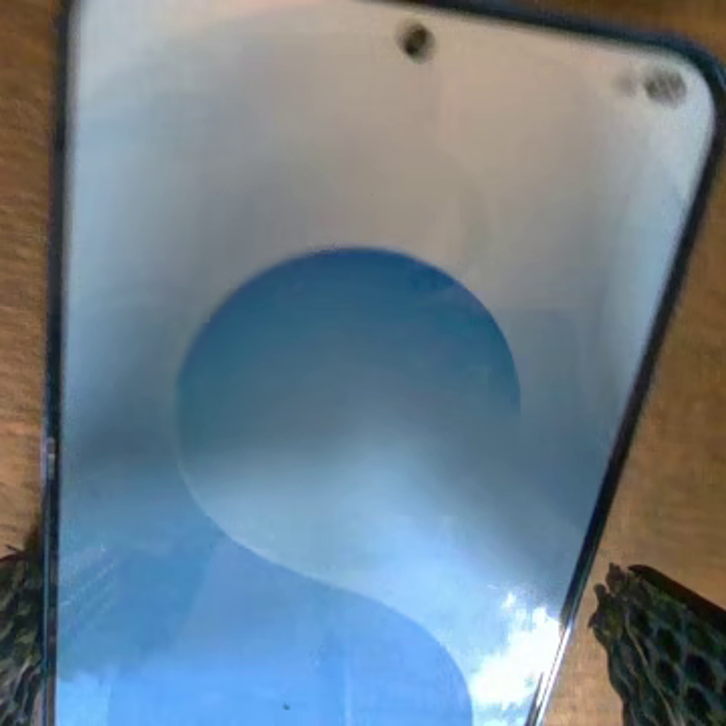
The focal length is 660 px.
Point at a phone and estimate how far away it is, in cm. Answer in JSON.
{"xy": [386, 184], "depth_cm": 8.0}
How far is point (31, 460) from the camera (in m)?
0.092
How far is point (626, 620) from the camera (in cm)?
10.1
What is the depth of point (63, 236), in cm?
8.2
